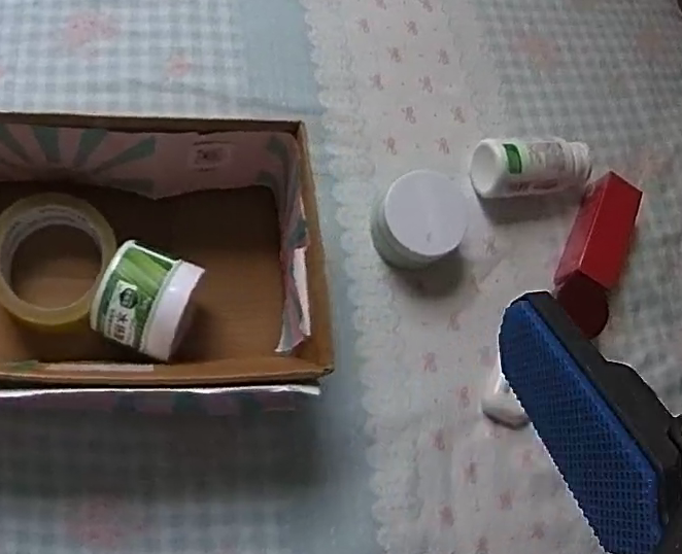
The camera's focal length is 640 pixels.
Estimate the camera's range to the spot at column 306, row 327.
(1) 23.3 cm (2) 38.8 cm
2

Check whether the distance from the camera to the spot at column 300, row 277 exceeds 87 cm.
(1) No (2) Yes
1

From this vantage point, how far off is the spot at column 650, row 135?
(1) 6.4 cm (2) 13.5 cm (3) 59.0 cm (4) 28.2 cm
3

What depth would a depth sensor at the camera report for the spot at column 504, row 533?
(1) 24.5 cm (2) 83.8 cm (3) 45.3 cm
3

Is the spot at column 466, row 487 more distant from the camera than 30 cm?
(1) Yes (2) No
1

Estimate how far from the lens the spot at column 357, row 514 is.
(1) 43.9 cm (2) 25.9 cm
1

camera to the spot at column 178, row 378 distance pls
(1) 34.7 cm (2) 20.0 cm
1

